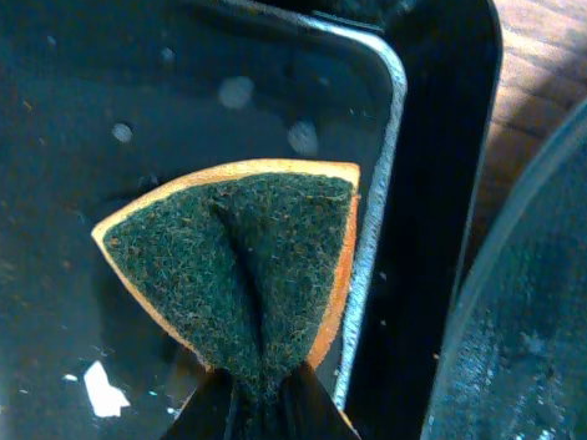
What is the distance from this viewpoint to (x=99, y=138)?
12.2 centimetres

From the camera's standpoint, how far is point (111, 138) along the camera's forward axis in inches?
4.83

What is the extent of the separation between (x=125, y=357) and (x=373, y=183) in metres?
0.10

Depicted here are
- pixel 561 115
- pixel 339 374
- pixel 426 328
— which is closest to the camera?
pixel 426 328

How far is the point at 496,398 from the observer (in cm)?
15.6

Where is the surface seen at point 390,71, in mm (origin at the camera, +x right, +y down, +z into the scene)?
(33, -52, 144)

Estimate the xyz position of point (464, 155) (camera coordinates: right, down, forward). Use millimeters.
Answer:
(46, -18, 114)

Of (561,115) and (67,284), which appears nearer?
(67,284)

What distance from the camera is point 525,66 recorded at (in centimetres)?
16.0

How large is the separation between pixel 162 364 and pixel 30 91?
0.10m

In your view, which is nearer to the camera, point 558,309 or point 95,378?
point 95,378

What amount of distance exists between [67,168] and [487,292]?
0.15 metres

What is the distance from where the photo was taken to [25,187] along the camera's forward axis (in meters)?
0.12

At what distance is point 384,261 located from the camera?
5.48 inches

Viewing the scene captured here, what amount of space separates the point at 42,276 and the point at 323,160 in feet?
0.32

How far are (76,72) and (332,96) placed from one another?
0.270 ft

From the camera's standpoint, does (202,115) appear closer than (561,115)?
Yes

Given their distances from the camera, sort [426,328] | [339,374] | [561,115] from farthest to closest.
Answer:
[561,115] → [339,374] → [426,328]

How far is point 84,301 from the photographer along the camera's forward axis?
0.400ft

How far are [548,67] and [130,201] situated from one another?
0.16 m

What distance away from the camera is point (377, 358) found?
0.439 ft

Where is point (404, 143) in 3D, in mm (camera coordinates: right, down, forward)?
(37, -26, 140)

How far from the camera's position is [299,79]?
13.6 cm
